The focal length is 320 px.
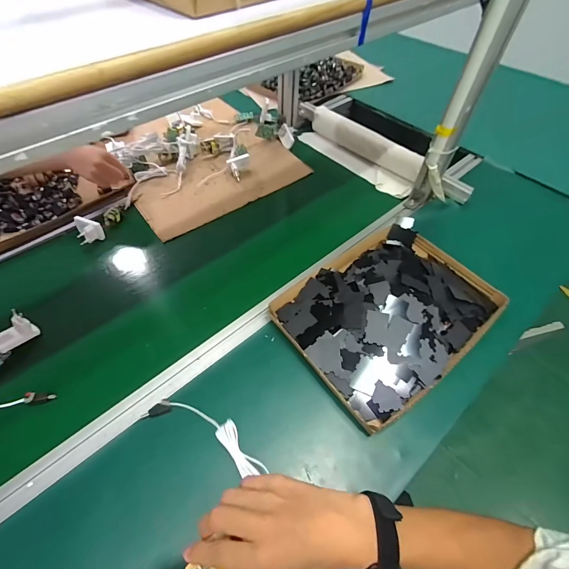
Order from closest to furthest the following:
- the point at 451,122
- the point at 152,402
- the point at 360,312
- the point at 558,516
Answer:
the point at 152,402 → the point at 360,312 → the point at 451,122 → the point at 558,516

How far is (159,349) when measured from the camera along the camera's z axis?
0.616 m

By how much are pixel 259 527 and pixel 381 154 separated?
2.650 feet

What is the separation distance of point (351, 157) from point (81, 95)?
0.753 m

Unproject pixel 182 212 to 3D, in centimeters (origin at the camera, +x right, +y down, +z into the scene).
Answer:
(-22.4, -15.8, 70.0)

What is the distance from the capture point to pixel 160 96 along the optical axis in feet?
0.798

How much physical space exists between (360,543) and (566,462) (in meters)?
1.366

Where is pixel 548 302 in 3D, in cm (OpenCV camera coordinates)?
(127.0, 8.6, 152.1)

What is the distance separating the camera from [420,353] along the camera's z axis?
47.5 centimetres

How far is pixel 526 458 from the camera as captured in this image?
117.3 centimetres

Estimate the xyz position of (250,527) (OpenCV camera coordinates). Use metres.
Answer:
(-0.029, 0.208, 0.271)

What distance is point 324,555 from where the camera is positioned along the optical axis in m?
0.267

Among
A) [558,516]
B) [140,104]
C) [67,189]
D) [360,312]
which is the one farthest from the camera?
[558,516]

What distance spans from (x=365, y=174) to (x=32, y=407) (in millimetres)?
809

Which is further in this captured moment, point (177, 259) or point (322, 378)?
point (177, 259)

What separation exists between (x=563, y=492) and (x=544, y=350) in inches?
21.70

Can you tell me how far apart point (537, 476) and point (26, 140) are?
5.360ft

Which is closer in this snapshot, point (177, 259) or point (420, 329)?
point (420, 329)

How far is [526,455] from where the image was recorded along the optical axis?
117.5 centimetres

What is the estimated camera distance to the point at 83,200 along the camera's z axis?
710 mm

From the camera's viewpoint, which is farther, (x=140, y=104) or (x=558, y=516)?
(x=558, y=516)

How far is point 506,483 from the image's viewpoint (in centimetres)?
113.3

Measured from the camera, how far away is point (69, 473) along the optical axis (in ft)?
1.350
